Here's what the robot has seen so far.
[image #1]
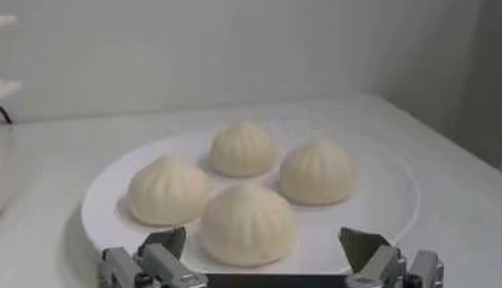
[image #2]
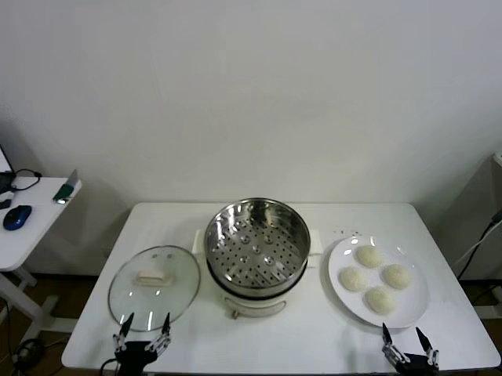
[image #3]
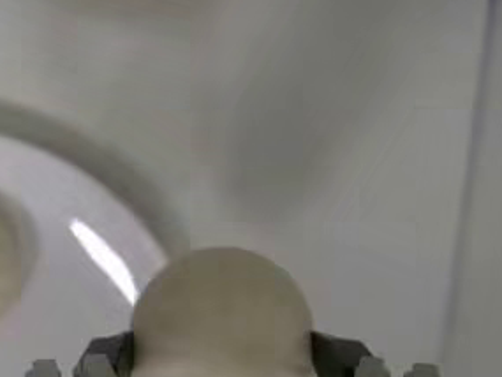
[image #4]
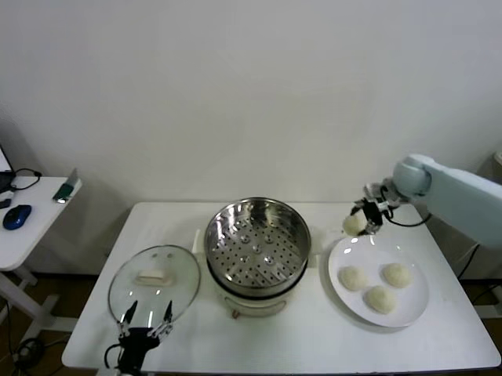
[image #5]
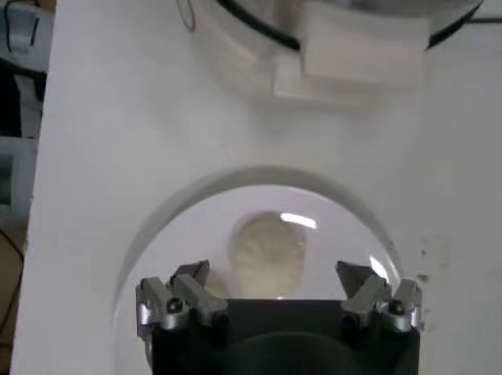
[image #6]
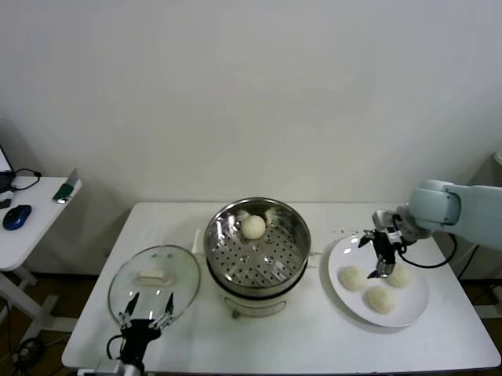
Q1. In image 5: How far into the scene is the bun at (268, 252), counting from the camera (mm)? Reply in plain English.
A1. The z-distance from the camera to the bun at (268, 252) is 362 millimeters.

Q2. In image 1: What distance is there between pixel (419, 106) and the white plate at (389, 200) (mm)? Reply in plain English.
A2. In the real scene, pixel (419, 106) and the white plate at (389, 200) are separated by 462 millimeters, point to point.

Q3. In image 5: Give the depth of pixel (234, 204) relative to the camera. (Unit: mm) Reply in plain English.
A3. The range from the camera to pixel (234, 204) is 348 millimeters.

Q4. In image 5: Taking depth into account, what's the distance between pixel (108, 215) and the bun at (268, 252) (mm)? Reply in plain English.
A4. From pixel (108, 215) to the bun at (268, 252) it is 175 millimeters.

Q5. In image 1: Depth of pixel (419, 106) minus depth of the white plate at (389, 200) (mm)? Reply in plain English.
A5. The distance from the camera to pixel (419, 106) minus the distance to the white plate at (389, 200) comes out to 401 millimeters.

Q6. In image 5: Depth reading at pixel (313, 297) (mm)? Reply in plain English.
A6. Along the camera's viewing axis, pixel (313, 297) is 376 millimeters out.

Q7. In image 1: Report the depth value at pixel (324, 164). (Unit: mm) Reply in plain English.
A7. Pixel (324, 164) appears at a camera distance of 379 millimeters.

